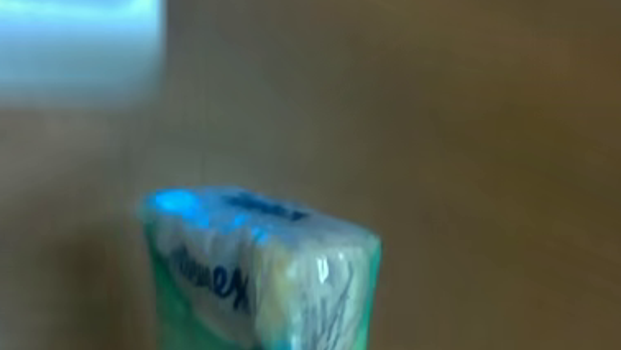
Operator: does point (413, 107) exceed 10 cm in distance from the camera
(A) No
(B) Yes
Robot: B
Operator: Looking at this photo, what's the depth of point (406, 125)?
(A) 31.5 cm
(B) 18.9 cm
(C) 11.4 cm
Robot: A
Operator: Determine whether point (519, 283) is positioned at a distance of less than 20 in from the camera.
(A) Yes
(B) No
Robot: A
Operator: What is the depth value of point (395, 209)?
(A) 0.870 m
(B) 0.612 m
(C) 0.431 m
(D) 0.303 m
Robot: D
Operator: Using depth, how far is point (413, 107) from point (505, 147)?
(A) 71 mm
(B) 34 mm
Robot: A
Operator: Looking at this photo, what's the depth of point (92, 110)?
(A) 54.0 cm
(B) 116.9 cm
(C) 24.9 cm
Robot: C
